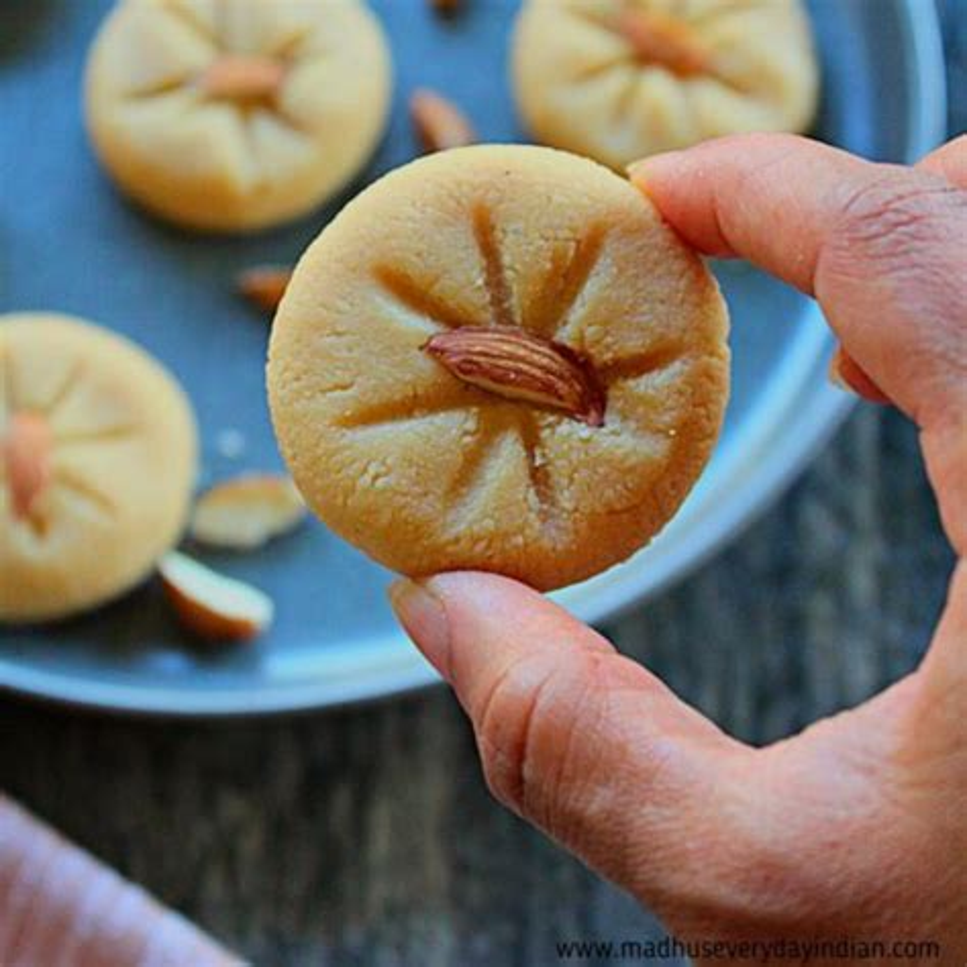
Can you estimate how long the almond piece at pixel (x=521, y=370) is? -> 2.0 cm
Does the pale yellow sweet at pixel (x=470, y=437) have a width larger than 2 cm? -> yep
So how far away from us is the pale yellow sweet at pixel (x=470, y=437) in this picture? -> 27.5 cm
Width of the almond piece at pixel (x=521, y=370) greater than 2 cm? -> nope
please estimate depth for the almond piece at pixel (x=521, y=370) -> 26.9 cm
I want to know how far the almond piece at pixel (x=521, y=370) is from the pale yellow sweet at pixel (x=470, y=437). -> 1.1 cm
